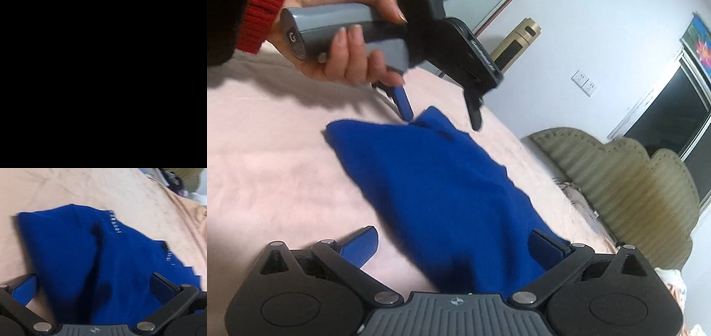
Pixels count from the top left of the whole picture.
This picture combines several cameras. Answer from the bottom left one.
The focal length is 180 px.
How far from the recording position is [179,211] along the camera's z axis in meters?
0.734

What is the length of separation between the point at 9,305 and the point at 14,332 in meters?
0.019

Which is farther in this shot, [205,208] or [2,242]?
[205,208]

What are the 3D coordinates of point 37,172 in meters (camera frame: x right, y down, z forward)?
(-0.087, -0.104, 0.204)

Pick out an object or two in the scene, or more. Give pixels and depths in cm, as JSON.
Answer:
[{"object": "blue knit sweater", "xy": [78, 260], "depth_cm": 16.6}]

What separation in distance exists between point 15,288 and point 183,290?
0.099m

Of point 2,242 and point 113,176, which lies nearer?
point 2,242

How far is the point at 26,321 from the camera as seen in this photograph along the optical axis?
6.3cm

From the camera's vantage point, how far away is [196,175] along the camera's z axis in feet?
6.060

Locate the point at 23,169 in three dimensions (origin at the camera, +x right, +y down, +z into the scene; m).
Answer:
(-0.100, -0.101, 0.186)

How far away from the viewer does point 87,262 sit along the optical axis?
0.173 meters

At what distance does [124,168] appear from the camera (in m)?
0.503

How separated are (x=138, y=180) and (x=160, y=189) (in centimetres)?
24.6

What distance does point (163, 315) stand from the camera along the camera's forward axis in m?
0.070

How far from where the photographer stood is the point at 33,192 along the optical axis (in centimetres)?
18.3

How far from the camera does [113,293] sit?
16.9 centimetres

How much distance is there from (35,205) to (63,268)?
8.2 cm

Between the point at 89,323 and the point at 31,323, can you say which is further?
the point at 89,323
